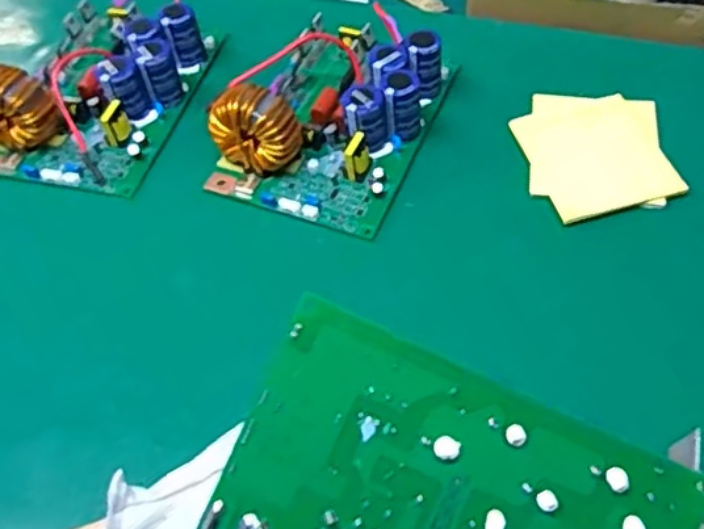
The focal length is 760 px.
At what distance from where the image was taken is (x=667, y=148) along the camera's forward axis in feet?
1.814

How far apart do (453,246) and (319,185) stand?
0.110 metres

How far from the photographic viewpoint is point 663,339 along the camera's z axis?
48.1cm

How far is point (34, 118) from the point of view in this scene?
0.584 meters

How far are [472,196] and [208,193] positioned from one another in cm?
19.5

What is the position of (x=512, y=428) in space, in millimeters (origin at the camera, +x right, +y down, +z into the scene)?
(71, 70, 341)

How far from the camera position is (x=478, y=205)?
0.541 metres

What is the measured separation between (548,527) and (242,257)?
0.932ft

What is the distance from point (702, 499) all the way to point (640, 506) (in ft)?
0.093

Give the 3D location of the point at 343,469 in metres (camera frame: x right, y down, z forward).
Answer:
(-0.003, 0.087, 0.347)

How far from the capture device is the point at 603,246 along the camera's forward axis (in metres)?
0.516

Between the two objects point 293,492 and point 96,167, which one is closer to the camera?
point 293,492

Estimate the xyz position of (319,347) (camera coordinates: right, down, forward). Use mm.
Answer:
(-13, 35, 346)

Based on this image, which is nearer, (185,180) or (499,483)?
(499,483)

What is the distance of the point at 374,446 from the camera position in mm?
346

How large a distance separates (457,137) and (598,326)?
0.604 ft

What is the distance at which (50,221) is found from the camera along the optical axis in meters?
0.583

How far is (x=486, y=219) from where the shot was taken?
1.753ft

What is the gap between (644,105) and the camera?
580mm

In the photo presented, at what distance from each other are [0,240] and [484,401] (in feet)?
1.327
